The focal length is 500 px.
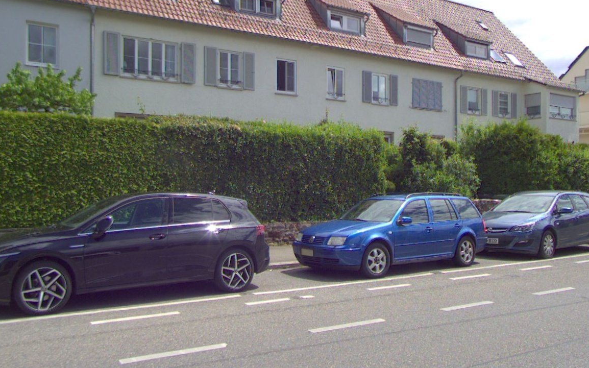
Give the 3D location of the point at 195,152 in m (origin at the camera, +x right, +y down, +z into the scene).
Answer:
(-2.26, -0.69, 11.28)

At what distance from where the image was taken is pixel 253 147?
12.1 m

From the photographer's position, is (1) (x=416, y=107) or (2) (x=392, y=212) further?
(1) (x=416, y=107)

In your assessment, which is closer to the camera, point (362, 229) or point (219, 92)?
point (362, 229)

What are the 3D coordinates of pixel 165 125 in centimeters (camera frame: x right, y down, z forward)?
(-286, -123, 1097)

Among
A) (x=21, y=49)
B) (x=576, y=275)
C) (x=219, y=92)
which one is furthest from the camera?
(x=219, y=92)

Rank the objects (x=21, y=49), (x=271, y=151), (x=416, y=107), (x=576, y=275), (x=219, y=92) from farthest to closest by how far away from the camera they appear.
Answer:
(x=416, y=107), (x=219, y=92), (x=21, y=49), (x=271, y=151), (x=576, y=275)

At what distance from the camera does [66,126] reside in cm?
985

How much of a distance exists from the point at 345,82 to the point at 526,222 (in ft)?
47.4

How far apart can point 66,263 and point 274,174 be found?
22.5 feet

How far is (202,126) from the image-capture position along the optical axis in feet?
37.5

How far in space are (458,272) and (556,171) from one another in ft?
40.4

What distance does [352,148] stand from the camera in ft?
45.6

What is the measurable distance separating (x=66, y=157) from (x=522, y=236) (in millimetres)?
9865

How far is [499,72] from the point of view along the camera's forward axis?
1203 inches

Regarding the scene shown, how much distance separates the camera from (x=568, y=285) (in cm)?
795

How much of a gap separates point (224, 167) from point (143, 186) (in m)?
1.96

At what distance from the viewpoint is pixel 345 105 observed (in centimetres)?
2465

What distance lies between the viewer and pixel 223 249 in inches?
292

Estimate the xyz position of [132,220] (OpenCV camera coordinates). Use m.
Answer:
(-2.62, 0.56, 8.03)

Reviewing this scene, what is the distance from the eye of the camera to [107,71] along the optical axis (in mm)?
18331

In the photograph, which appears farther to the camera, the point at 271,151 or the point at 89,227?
the point at 271,151

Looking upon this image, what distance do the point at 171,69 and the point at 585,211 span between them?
14967 mm
